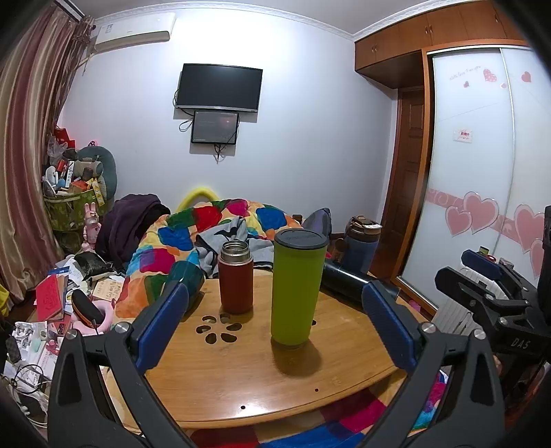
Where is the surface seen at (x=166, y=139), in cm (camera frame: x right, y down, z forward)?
(-99.5, -76.4, 163.2)

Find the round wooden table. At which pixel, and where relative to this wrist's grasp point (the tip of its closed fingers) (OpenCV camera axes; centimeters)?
(261, 385), offset (-1.9, 18.1, 9.1)

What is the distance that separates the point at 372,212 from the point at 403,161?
2.659ft

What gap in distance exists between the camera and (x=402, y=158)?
7.191ft

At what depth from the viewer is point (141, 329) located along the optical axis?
0.07 meters

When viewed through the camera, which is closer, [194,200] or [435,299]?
[435,299]

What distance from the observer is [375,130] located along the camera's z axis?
2.24m

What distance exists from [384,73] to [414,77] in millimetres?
364

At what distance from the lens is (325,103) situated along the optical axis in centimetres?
195.1

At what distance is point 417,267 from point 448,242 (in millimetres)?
354

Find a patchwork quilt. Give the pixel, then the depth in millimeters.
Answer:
(220,220), 971 millimeters

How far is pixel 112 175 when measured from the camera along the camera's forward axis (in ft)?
4.70

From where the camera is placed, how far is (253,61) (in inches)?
62.69

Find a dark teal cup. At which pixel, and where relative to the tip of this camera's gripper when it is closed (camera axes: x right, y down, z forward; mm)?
[186, 275], offset (-165, 61, 228)

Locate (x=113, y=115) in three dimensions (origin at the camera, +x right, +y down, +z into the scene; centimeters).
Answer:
(-152.2, -101.7, 135.5)

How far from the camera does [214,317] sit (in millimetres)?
347

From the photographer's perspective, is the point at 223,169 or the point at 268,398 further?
the point at 223,169

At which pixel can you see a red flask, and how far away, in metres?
(236, 277), 0.335 metres

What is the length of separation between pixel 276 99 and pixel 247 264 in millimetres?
1940

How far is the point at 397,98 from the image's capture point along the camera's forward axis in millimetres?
2097

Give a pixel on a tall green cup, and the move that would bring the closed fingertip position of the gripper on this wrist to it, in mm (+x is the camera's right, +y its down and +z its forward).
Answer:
(297,288), offset (26, 44, 117)

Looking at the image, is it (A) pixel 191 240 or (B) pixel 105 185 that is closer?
(A) pixel 191 240
